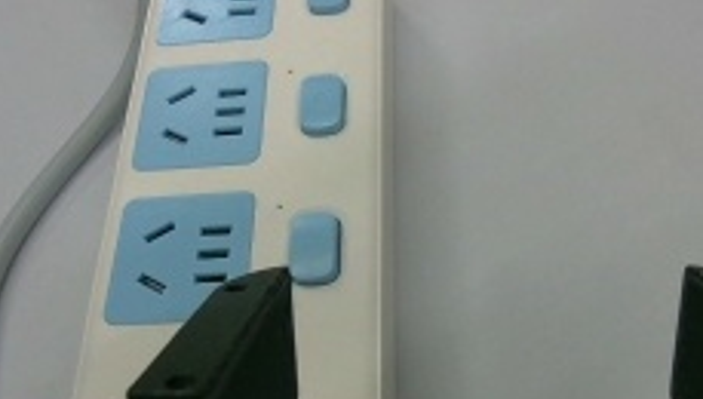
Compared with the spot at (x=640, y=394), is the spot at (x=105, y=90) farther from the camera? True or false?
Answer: True.
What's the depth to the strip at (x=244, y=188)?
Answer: Along the camera's viewing axis, the strip at (x=244, y=188) is 173 mm out.
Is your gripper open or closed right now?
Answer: My gripper is open, with a wide gap between its fingers.
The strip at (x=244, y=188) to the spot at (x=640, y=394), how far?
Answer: A straight line from the strip at (x=244, y=188) to the spot at (x=640, y=394) would be 112 mm long.
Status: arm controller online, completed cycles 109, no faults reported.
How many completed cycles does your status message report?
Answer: The status message reports 109 completed cycles.
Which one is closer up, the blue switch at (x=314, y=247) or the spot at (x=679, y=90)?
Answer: Between the blue switch at (x=314, y=247) and the spot at (x=679, y=90), the one closer to the camera is the blue switch at (x=314, y=247).
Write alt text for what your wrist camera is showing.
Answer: A power strip with sockets and switches lies on a plain surface, with dark gripper fingers in the foreground.
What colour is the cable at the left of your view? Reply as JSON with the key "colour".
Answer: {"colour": "grey"}
